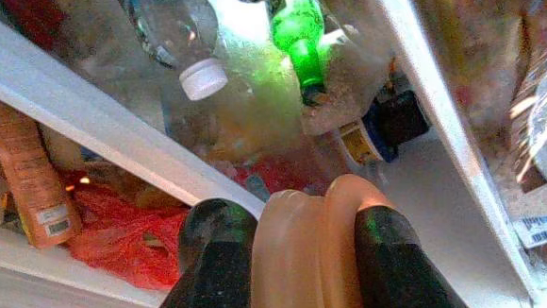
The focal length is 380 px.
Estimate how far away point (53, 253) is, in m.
0.36
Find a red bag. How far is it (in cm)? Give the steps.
Location: (130, 241)
Endpoints: (117, 274), (134, 206)
Apparent size = sqrt((134 - 117)^2 + (274 - 206)^2) = 70 px
Actual size ≈ 7.2 cm
Distance from the camera = focal length * actual size / apparent size = 380 * 7.2 / 70 = 39.1 cm
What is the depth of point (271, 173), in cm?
45.9
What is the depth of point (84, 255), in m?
0.37
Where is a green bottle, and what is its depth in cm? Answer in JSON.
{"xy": [298, 24], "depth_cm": 48.7}
